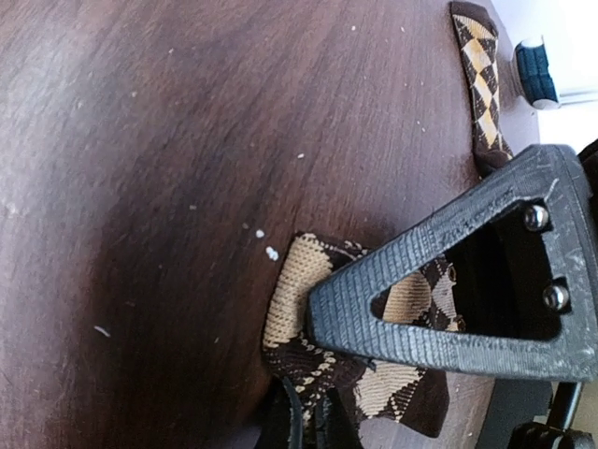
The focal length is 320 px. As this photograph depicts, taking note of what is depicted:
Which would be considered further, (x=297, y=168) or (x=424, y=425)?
(x=424, y=425)

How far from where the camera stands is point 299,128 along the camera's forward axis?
0.325ft

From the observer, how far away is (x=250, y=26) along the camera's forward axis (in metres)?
0.087

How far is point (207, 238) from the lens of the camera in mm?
79

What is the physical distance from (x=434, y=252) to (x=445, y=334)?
2.0 cm

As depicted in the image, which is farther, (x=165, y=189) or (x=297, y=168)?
(x=297, y=168)

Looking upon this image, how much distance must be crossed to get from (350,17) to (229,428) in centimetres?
16.4

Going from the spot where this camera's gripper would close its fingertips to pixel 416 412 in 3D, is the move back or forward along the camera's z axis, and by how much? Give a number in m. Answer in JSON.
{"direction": "forward", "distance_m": 0.043}

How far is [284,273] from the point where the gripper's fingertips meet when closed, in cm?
4.0

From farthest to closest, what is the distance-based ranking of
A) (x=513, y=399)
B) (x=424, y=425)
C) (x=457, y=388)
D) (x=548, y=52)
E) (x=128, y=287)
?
(x=548, y=52) → (x=513, y=399) → (x=457, y=388) → (x=424, y=425) → (x=128, y=287)

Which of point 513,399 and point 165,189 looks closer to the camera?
point 165,189

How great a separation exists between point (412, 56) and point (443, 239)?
127 millimetres

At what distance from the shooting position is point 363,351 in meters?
0.071

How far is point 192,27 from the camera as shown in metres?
0.074

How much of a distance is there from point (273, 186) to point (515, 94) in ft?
1.438

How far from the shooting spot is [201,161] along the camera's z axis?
7.8 centimetres

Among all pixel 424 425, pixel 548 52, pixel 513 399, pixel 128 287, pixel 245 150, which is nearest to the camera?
pixel 128 287

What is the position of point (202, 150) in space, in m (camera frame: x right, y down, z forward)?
(-0.026, -0.019, 0.078)

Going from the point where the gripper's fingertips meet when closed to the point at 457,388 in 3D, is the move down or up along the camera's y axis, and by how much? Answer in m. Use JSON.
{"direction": "down", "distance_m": 0.069}

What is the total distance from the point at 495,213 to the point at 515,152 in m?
0.321

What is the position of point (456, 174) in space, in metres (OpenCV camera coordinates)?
(0.095, -0.030, 0.180)

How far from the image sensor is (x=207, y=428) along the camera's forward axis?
0.247 ft

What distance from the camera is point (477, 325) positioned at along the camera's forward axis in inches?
3.84

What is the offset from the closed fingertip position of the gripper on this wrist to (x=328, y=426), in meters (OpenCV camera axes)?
(0.004, -0.006, -0.027)

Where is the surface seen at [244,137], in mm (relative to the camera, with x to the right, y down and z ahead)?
(-17, -24, 86)

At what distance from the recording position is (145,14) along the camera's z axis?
65mm

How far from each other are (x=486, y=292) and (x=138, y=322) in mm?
109
